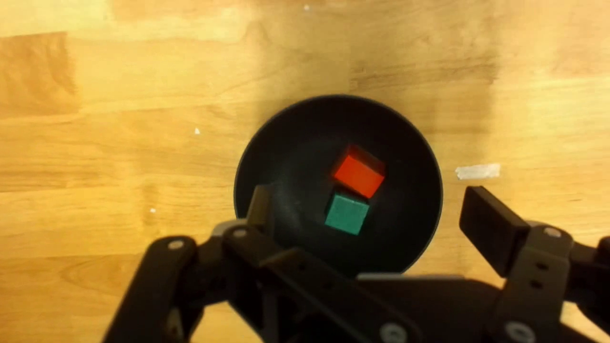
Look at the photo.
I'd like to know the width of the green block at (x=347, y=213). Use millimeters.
35
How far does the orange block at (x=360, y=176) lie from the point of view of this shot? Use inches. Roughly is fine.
12
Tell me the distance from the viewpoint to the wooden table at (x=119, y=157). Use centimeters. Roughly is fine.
36
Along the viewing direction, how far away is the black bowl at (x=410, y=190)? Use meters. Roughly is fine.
0.33
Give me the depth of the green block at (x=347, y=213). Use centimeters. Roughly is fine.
33
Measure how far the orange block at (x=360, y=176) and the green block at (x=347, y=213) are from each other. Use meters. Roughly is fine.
0.04
